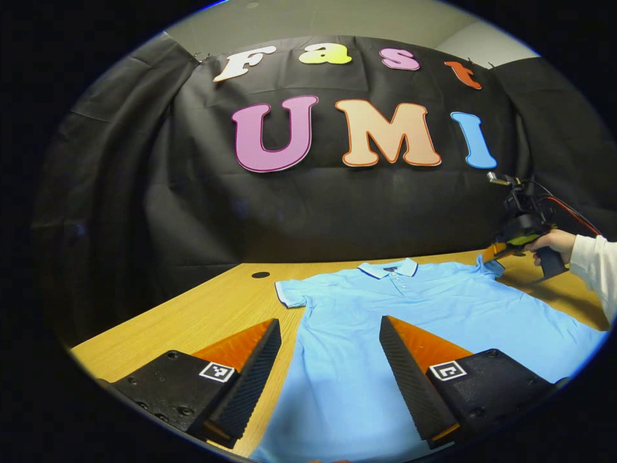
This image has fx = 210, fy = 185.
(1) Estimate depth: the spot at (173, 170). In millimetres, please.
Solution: Approx. 654 mm.
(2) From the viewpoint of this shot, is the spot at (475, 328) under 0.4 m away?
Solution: Yes.
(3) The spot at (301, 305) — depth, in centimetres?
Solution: Approx. 34.7 cm.
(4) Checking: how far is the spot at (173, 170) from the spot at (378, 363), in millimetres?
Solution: Approx. 893 mm.
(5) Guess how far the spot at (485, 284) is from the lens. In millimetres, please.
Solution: Approx. 273 mm.
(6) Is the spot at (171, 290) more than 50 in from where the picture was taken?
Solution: No.
